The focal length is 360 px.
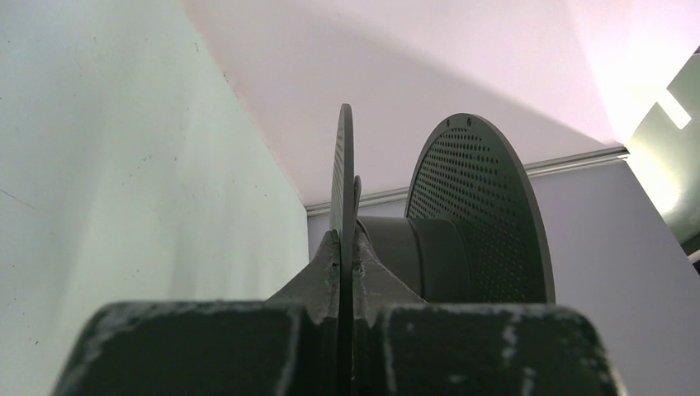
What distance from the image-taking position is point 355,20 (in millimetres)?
597

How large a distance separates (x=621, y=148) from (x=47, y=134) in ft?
4.048

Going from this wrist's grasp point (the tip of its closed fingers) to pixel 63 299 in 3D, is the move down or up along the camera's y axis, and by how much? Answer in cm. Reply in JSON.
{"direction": "down", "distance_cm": 5.6}

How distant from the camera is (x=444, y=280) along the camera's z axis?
16.2cm

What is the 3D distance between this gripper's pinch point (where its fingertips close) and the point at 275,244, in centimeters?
60.8

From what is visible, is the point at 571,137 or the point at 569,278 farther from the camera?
the point at 571,137

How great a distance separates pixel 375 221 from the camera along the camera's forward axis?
18.2cm

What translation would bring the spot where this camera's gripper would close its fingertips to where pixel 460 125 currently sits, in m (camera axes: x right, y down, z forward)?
(0.057, -0.056, 0.033)

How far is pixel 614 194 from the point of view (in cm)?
94.5

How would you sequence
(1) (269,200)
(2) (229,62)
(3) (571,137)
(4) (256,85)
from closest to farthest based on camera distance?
(2) (229,62) → (4) (256,85) → (1) (269,200) → (3) (571,137)

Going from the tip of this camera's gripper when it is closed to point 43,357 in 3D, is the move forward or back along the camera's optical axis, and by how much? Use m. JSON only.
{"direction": "forward", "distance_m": 0.088}

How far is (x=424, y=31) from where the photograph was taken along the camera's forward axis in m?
0.630

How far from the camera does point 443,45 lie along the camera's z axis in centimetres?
66.0

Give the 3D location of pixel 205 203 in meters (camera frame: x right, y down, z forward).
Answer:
(-0.202, 0.007, 0.487)

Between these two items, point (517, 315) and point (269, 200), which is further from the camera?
point (269, 200)

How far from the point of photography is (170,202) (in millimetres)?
406

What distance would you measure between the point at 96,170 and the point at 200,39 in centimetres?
34.0

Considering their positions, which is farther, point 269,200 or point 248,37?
point 269,200

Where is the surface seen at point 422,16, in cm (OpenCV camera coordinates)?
(11.9, -31.3, 60.5)

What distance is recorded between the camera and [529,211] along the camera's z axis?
0.119m

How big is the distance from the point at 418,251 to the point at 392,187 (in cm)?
88.3

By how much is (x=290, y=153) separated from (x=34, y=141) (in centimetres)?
61.5

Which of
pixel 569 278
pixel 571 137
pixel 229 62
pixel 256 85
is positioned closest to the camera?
pixel 229 62

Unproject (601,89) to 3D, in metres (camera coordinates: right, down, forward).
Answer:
(0.566, -0.248, 0.800)

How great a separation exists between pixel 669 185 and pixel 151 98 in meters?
2.485

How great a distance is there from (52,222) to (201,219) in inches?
8.19

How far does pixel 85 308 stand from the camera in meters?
0.274
